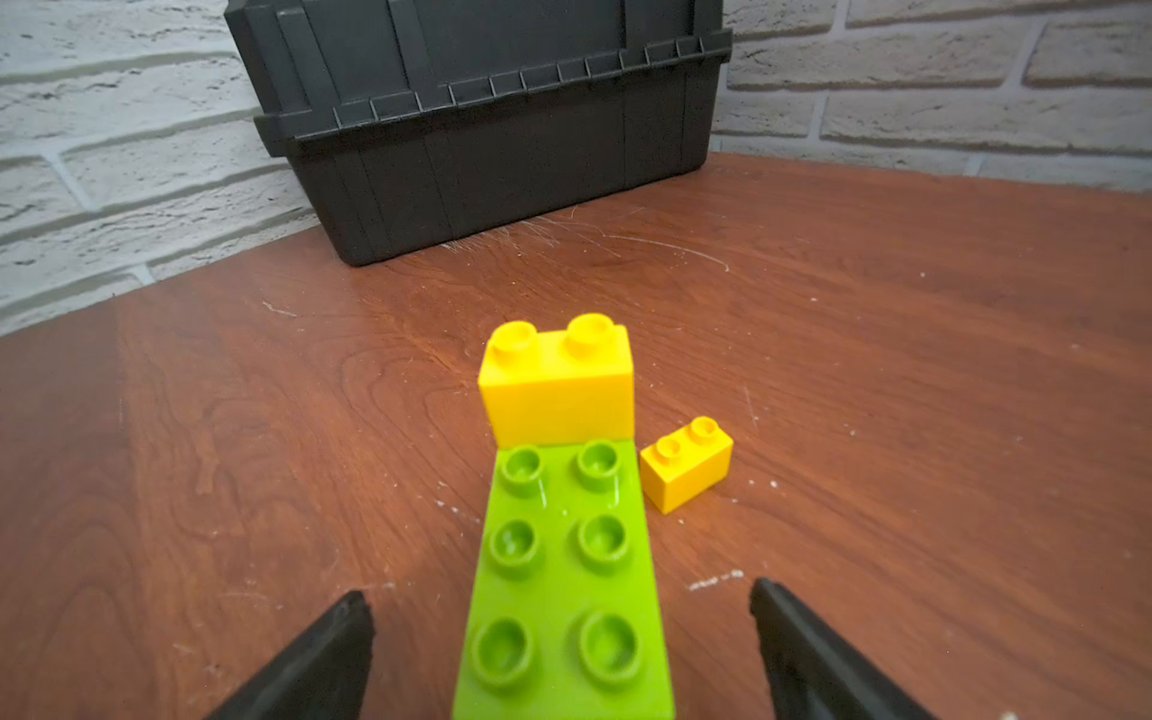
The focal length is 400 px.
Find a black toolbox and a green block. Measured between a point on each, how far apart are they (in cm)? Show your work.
Black toolbox: pixel (450, 118), depth ≈ 32.1 cm
Green block: pixel (566, 653), depth ≈ 7.2 cm
Difference across the image ≈ 25.3 cm
Depth difference = 32.1 − 7.2 = 24.9 cm
Straight-line distance = √(difference across the image² + depth difference²) = √(25.3² + 24.9²) = 35.5 cm
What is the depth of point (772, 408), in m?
0.182
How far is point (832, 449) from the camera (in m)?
0.162
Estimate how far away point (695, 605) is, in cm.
12.4
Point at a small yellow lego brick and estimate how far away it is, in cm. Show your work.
Location: (686, 461)
Edge pixels: (669, 435), (703, 490)
Apparent size = √((703 − 669)² + (490 − 435)²) = 65 px
Real size ≈ 2.4 cm
Distance = focal length × real size ÷ apparent size = 400 × 2.4 ÷ 65 = 14.8 cm
